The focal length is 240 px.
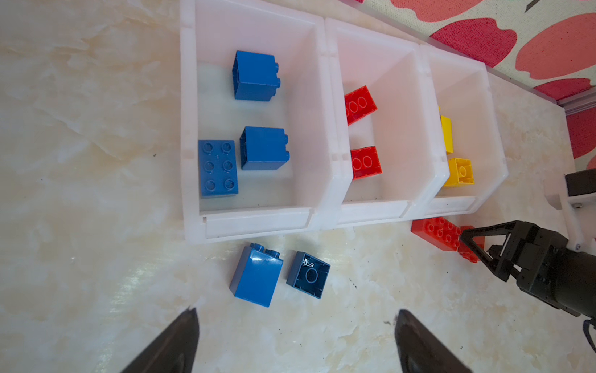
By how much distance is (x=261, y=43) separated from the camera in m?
0.227

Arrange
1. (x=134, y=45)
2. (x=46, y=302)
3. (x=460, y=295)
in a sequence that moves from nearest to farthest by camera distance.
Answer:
(x=46, y=302), (x=134, y=45), (x=460, y=295)

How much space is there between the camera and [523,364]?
1.188 ft

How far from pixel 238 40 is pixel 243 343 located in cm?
25.8

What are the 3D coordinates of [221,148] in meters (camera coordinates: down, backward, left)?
(-0.033, -0.220, 0.070)

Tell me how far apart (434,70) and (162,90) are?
0.301 meters

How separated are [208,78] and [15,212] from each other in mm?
180

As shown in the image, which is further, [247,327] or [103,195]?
[247,327]

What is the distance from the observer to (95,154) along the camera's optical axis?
7.91 inches

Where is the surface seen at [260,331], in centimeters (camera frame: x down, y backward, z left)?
(12.6, -22.9, 3.5)

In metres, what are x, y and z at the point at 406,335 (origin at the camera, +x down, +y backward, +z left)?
(0.049, -0.086, -0.038)

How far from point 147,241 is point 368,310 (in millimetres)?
235

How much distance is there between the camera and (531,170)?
1.510 feet

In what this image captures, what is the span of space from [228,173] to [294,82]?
0.115 m

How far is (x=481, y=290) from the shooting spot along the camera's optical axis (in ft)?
1.163

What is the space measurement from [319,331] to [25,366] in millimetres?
225

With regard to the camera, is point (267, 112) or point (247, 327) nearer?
point (247, 327)

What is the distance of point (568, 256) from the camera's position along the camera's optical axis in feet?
0.770

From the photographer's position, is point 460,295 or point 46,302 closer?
point 46,302

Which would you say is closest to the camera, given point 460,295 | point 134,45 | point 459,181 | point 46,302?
point 46,302

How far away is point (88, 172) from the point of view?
197mm

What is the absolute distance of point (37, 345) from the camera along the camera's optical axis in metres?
0.170

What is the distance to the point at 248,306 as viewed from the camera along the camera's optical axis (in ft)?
0.748
